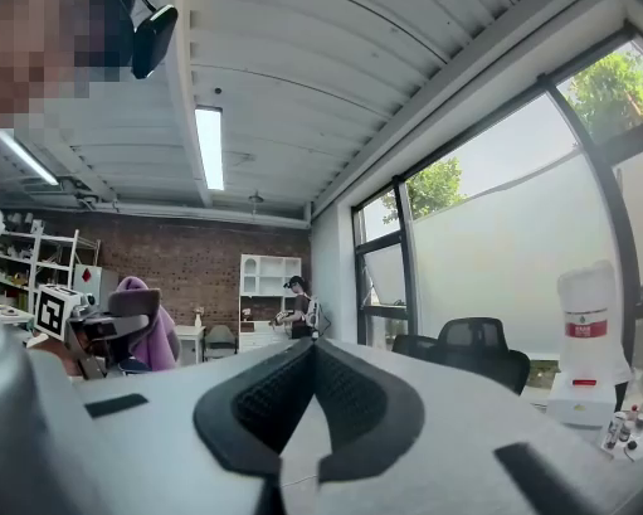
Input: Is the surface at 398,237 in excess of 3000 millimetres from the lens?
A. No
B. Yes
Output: A
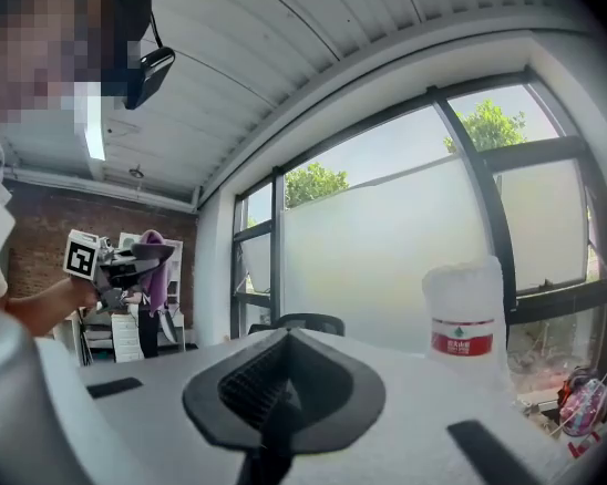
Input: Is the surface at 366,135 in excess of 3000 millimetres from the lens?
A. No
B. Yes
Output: A
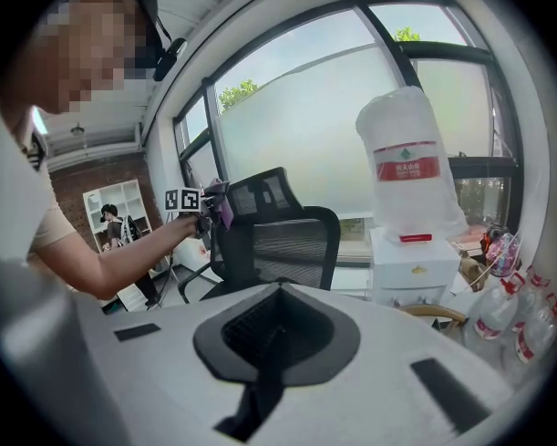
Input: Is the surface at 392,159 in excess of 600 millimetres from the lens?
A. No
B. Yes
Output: A
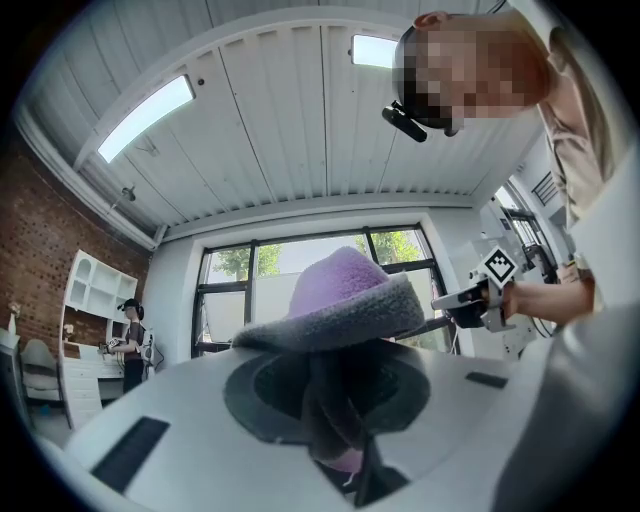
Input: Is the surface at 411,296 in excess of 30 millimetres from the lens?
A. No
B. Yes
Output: B
